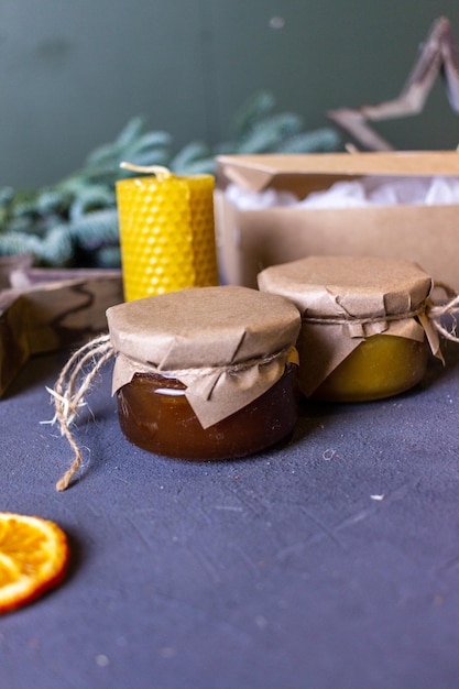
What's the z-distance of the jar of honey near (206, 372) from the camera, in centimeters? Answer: 41 cm.
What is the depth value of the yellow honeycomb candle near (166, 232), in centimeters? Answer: 53 cm.
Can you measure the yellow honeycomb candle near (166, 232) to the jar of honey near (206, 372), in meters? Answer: 0.14 m.
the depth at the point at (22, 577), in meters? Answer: 0.36 m.
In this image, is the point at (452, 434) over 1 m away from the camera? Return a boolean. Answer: False
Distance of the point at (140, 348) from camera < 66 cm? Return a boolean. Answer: True
